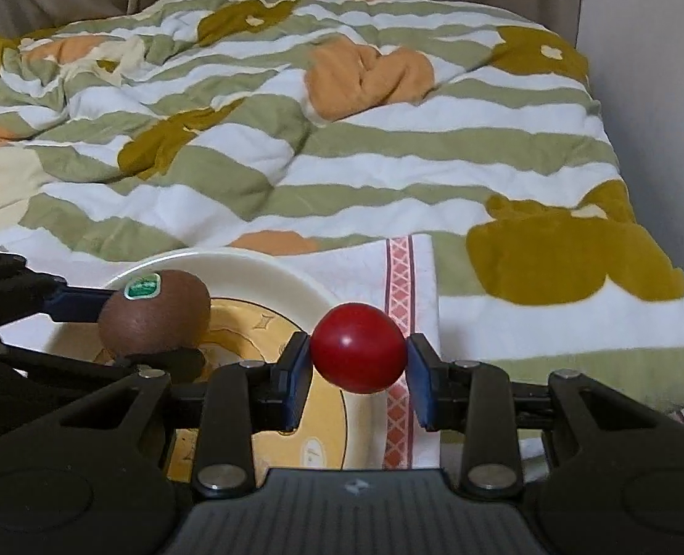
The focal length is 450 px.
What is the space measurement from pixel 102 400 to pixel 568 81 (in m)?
0.83

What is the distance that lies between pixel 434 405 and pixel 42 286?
18.9 cm

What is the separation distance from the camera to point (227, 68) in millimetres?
785

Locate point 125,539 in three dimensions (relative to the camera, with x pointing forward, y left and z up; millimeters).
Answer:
(44, 26, -32)

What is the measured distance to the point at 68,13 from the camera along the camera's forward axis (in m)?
1.03

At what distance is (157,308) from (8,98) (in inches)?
37.50

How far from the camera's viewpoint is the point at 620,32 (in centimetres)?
73.3

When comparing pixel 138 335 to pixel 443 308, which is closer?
pixel 138 335

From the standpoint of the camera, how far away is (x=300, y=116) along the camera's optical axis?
2.179 ft

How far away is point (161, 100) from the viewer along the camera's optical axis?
0.76 metres

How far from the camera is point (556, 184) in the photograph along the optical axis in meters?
0.56

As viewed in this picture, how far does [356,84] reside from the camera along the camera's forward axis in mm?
697

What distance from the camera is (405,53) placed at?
721 millimetres

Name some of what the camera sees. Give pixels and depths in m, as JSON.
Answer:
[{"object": "small red fruit", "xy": [359, 347], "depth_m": 0.134}, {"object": "cream plate", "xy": [250, 270], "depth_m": 0.262}, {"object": "green-striped floral quilt", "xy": [287, 151], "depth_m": 0.644}, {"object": "brown kiwi", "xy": [153, 311], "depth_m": 0.205}]

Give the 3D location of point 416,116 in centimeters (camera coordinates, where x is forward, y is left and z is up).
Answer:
(67.8, -11.5, 25.0)

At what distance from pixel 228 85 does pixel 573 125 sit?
1.909 feet

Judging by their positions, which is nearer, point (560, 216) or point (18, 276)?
point (18, 276)

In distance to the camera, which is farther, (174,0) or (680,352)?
(174,0)
